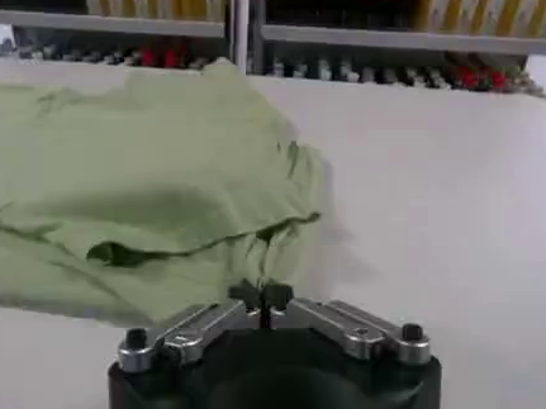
What's the distance to pixel (x=17, y=390) from the camera position? No need to be exact.
18 centimetres

camera to pixel (x=307, y=58) distance pls
No need to be exact.
144 centimetres

Say which is more distant from the camera: pixel (x=435, y=101) or pixel (x=303, y=9).
pixel (x=303, y=9)

Need depth of pixel (x=91, y=239) from the camera. No need to be exact.
27 centimetres

Does pixel (x=66, y=50) or pixel (x=37, y=185) sit farther from the camera?
pixel (x=66, y=50)

